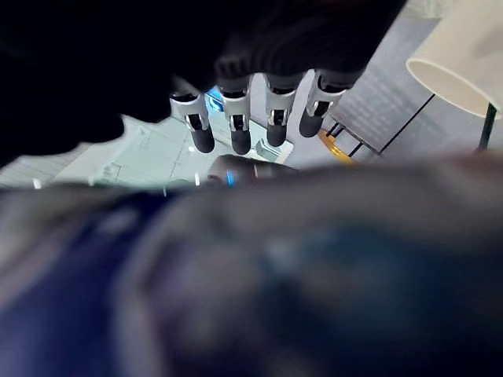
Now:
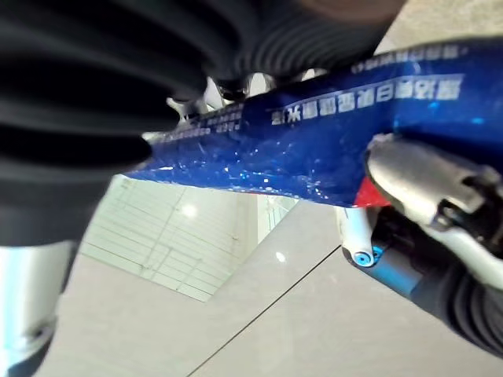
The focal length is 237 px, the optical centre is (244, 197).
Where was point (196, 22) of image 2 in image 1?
on the gripper
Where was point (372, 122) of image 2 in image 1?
moved
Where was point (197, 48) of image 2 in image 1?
on the gripper
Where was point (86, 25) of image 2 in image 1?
on the gripper
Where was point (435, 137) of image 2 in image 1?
moved
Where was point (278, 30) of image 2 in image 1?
on the gripper
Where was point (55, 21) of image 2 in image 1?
on the gripper
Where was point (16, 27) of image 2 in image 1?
on the gripper
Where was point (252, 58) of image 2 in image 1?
on the gripper
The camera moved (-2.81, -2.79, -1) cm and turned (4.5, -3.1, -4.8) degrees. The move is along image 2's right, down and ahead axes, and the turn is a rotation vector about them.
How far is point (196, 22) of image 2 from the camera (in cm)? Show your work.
Same point in image 1: it moves with the camera, so can't triangulate
Depth by eye ≈ 5.1 cm
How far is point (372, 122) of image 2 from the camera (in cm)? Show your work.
Same point in image 1: it moved, so can't triangulate
Depth by eye ≈ 6.5 cm
